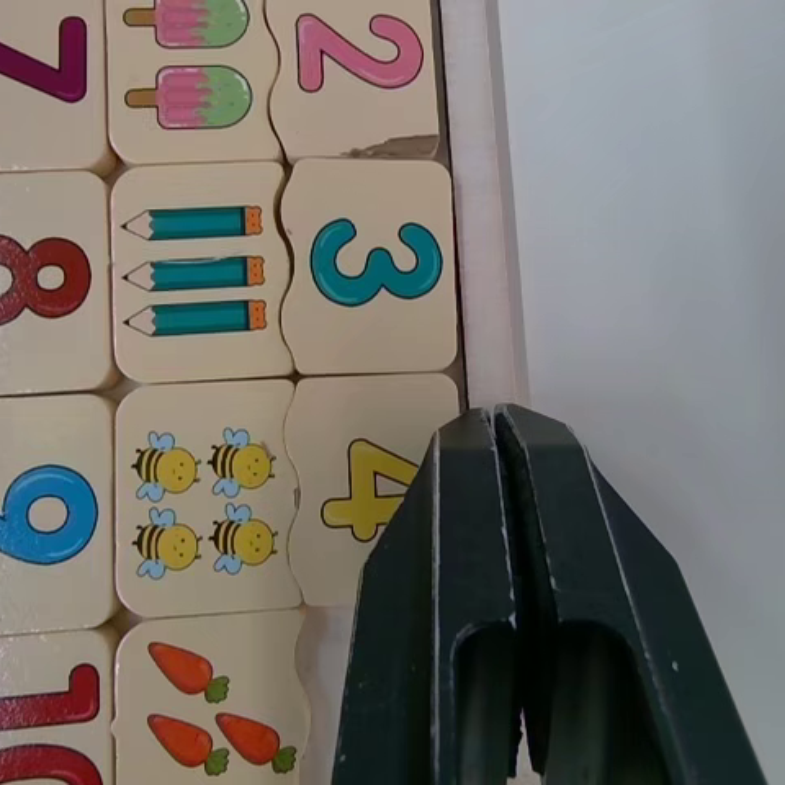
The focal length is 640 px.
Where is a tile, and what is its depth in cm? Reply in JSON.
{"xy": [17, 475], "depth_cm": 9.6}
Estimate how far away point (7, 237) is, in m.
0.099
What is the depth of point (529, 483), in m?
0.077
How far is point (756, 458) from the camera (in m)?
0.107
